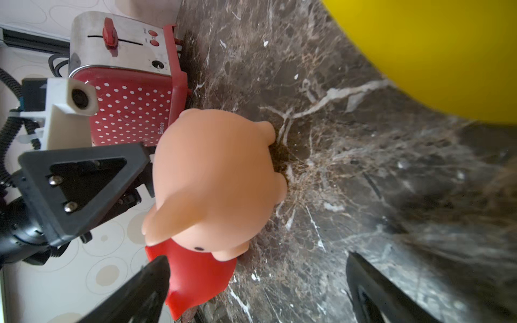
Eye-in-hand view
Seen from the wrist camera, should the robot steer its gripper left or right to approach the red polka-dot toaster?
A. right
B. left
B
Packing a shelf left to right in the order shown in the photo, does the red polka-dot toaster go in after or before the pink pig?
A. before
B. after
A
Would the red polka-dot toaster need a longer hook than the pink pig to pull it in to the camera?
A. yes
B. no
A
Is `depth(the pink pig) - depth(the red polka-dot toaster)` negative or positive?
A. positive
B. negative
B
